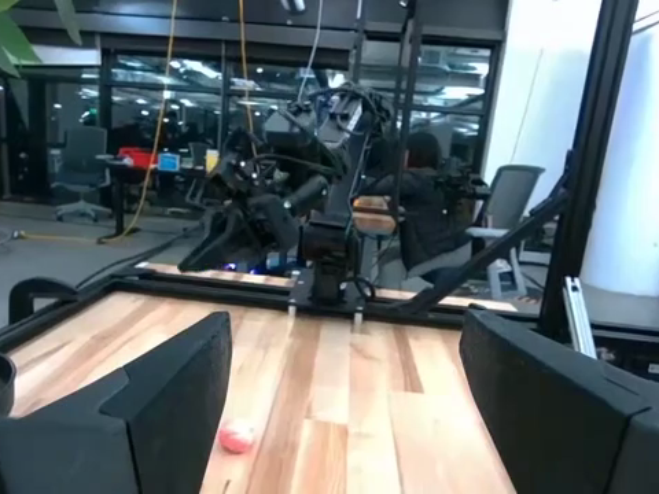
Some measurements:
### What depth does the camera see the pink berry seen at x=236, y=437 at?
40 centimeters

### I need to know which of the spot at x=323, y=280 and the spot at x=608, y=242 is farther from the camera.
The spot at x=608, y=242

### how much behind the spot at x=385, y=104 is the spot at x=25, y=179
405 centimeters

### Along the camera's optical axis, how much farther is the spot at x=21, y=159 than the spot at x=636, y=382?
468 centimeters

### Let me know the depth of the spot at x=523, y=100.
445 centimeters

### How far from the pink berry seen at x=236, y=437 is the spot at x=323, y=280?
37 centimeters

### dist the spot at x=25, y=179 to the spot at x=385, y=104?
540 centimeters

